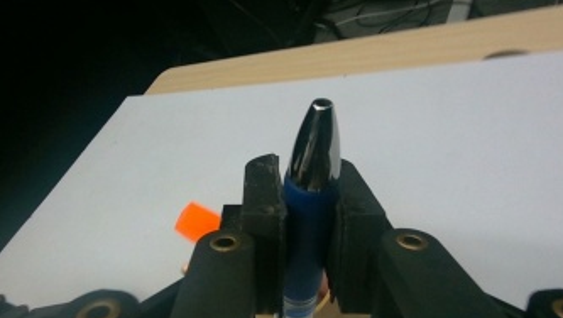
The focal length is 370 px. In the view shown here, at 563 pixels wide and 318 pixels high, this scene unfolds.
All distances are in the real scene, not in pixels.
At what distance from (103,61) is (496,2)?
54.38 inches

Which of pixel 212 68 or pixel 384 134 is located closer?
pixel 384 134

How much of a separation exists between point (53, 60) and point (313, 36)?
107.5 centimetres

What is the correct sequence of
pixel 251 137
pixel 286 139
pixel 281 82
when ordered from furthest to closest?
pixel 281 82 > pixel 251 137 > pixel 286 139

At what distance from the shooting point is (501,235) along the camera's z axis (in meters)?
0.234

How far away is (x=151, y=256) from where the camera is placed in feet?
1.148

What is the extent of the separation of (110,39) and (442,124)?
4.023 ft

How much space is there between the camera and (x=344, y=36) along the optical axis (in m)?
1.593

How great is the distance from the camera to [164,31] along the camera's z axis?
1429 millimetres

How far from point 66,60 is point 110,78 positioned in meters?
0.147

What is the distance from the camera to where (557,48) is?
1.102 feet

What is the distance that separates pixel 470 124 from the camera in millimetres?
297

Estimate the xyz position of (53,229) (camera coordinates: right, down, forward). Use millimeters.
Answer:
(-292, 90, 453)

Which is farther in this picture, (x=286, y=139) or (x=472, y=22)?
(x=472, y=22)

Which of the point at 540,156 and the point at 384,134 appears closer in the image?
the point at 540,156

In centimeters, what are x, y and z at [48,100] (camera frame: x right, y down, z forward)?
(-68.4, -17.1, 104.0)

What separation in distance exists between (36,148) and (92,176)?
26.21 inches

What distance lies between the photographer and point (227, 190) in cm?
36.5

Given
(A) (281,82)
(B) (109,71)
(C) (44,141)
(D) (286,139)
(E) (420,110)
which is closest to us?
(E) (420,110)

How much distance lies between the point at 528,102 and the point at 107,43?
1.260m

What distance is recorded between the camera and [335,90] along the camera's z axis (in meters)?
0.395

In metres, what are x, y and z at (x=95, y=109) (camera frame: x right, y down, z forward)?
(-0.600, -0.161, 1.154)

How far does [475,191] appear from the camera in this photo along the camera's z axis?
0.259 m
